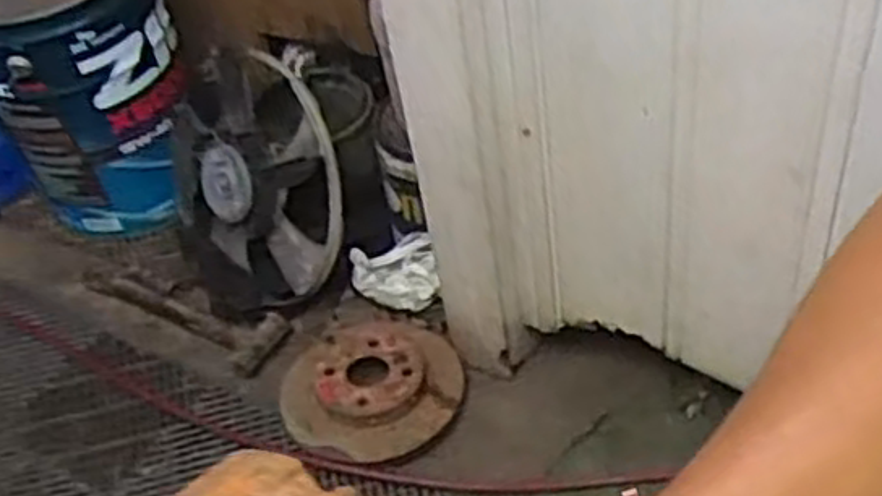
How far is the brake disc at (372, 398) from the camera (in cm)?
138.8
